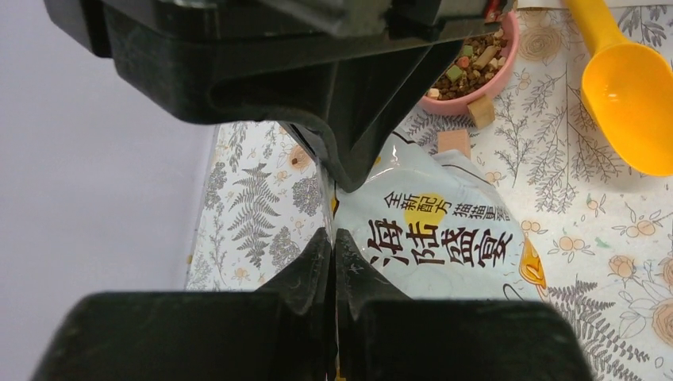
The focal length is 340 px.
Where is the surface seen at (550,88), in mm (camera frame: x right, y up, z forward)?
(220, 109, 350)

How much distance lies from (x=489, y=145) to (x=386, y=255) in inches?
10.17

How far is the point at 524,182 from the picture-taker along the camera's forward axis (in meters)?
0.346

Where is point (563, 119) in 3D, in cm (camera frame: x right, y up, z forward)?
(22.7, 7.5, 33.9)

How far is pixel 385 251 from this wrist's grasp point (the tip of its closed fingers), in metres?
0.033

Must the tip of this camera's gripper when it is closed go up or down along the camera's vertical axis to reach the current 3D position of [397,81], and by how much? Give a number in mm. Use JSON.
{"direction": "up", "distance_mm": 54}

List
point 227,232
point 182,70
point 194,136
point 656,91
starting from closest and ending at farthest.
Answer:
point 182,70, point 656,91, point 227,232, point 194,136

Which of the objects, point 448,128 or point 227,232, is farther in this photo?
point 227,232

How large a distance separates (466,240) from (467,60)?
236 millimetres

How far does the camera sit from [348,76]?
0.098 m

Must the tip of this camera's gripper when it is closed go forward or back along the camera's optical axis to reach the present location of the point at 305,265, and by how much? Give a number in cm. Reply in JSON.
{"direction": "back", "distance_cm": 4.9}

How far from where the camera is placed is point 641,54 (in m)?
0.287

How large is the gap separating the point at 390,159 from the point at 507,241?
97 millimetres

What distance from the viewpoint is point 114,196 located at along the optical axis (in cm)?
47.0

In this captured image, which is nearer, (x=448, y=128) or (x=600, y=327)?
(x=600, y=327)

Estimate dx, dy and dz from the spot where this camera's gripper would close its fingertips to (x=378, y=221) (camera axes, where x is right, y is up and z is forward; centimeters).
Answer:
(2.2, 0.5, 1.8)

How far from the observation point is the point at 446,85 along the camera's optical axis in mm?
364

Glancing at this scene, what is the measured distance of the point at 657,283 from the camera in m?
0.285

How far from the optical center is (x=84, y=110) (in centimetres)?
43.1

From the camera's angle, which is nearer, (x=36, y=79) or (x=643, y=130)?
(x=643, y=130)

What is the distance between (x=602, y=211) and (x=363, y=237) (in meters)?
0.275

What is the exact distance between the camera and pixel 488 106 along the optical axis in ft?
1.110

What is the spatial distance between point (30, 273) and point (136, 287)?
133 millimetres

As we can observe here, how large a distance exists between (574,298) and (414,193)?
0.791ft

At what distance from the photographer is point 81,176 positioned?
433 millimetres

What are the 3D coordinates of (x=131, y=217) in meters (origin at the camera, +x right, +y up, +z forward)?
(-0.301, -0.035, 0.492)

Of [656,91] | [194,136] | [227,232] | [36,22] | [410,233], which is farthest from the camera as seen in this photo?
[194,136]
